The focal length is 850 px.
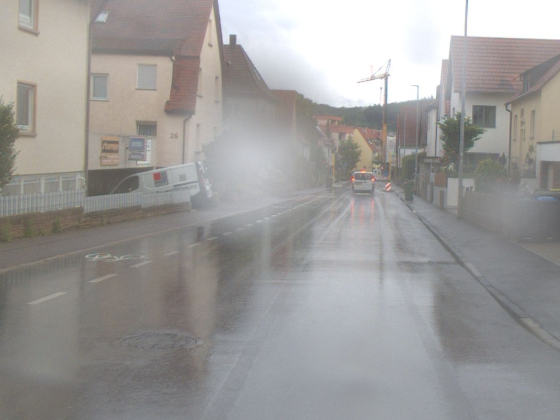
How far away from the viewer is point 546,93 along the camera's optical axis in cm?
3954

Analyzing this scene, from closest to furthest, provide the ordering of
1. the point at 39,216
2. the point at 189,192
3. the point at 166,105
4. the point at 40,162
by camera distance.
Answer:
the point at 39,216 < the point at 40,162 < the point at 189,192 < the point at 166,105

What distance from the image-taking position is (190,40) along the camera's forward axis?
144 feet

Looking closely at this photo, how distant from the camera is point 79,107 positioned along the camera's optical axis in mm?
28443

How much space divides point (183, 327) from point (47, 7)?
19.4 m

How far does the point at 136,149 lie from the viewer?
33781 millimetres

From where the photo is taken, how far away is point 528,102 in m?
43.4

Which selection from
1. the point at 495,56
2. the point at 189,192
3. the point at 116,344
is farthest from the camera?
the point at 495,56

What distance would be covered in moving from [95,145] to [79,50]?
3.47m

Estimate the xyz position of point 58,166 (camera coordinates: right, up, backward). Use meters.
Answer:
(-6.82, 1.30, -26.99)

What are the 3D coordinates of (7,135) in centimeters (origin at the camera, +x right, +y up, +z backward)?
(-656, 174, -2113)

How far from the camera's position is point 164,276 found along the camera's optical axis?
4299 cm

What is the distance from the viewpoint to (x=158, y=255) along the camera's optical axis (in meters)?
42.9

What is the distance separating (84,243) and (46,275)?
7.55 ft

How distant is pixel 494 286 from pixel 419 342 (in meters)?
4.39

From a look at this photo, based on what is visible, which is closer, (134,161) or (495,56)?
(134,161)

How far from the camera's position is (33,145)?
25.0 meters

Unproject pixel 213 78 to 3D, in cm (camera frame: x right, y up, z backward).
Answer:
(-373, 709, -4814)

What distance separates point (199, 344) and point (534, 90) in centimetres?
3520

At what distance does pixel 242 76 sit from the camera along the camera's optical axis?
67293 millimetres

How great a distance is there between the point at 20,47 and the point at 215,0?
23684mm

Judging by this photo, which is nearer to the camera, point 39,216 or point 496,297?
point 496,297

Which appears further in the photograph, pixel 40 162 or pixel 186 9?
pixel 186 9
